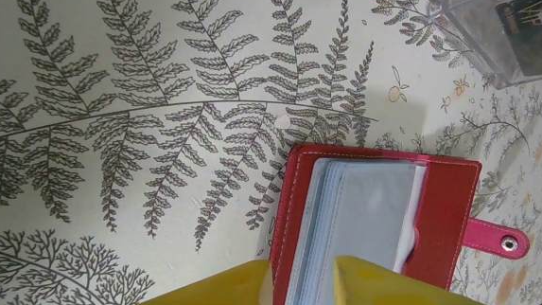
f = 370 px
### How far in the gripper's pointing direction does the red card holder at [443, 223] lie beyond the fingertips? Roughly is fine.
roughly 0.11 m

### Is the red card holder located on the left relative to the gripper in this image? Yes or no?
no

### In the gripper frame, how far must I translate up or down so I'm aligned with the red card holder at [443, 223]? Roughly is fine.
down by 0.07 m

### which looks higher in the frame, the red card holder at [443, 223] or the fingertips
the red card holder at [443, 223]

